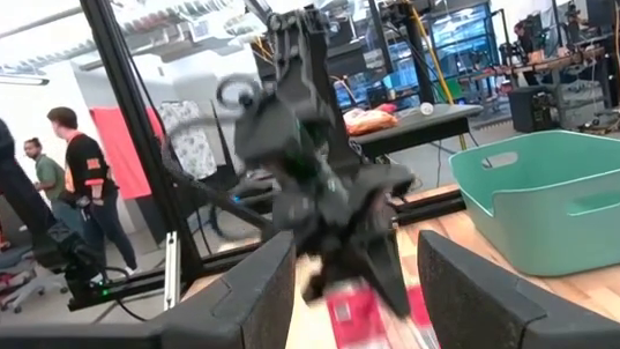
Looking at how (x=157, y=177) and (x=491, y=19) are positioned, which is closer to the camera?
(x=157, y=177)

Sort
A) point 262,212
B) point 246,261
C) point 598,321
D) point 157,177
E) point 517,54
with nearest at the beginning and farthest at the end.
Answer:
point 598,321
point 246,261
point 157,177
point 262,212
point 517,54

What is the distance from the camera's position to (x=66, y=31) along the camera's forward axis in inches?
169.80

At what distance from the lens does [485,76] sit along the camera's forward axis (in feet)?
15.680

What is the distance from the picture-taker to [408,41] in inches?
53.30

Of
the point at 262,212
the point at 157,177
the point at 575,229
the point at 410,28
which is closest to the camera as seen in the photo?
the point at 575,229

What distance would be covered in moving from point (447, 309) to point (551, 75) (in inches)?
181.91

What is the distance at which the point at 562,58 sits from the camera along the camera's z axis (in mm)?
3590

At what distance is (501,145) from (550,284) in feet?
0.936

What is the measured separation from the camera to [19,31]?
165.80 inches

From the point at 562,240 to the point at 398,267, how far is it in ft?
0.671

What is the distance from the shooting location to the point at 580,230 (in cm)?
39.0

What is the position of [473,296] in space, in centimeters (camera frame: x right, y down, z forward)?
(3.2, 2.4, 7.2)

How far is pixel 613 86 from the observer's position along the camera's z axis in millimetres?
3468

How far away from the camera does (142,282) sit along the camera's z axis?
2.556ft

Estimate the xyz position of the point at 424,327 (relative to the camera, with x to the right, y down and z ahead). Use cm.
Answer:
(12.4, 16.6, 39.6)

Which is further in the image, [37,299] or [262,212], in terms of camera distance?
[37,299]

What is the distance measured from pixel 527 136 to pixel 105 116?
13.888 ft

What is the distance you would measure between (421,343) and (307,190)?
7.72 inches

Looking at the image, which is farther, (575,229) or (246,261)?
(575,229)

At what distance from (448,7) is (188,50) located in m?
3.419

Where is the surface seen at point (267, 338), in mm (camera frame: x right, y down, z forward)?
(-8, 32, 72)

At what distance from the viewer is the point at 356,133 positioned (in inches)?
40.78
